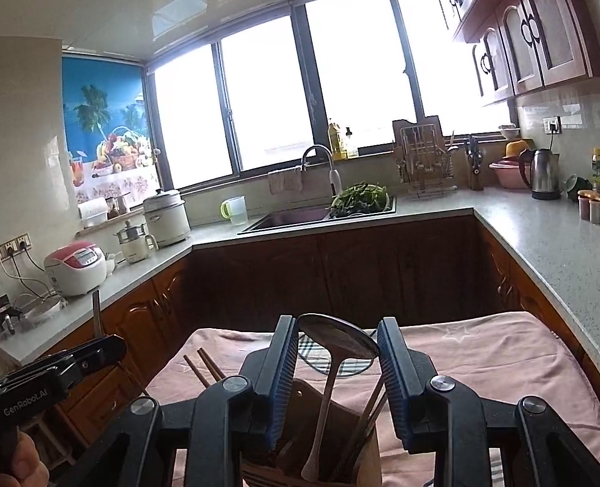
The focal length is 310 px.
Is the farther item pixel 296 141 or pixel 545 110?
pixel 296 141

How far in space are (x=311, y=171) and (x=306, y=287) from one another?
0.74 meters

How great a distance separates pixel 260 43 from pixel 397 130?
1242 mm

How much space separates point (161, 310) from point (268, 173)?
1.12 meters

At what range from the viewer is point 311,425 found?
0.906ft

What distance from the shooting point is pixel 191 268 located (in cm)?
164.4

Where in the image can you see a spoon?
(337, 343)

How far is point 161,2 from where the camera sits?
53.74 inches

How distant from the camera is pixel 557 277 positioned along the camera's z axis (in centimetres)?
50.9

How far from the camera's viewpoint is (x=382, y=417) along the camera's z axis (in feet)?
1.33

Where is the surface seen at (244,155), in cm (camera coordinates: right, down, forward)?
(-42.1, -65.1, 224.8)

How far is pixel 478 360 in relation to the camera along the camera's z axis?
44.9 cm

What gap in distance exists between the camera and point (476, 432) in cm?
5.5

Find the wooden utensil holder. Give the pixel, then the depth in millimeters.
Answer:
(318,485), 225 millimeters

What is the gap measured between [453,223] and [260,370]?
4.318 feet

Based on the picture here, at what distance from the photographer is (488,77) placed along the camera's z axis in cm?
127.1

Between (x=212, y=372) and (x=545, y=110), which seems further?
(x=545, y=110)

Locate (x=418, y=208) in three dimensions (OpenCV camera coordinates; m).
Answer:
(0.540, -0.164, 1.364)

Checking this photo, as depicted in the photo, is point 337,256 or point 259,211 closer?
point 337,256
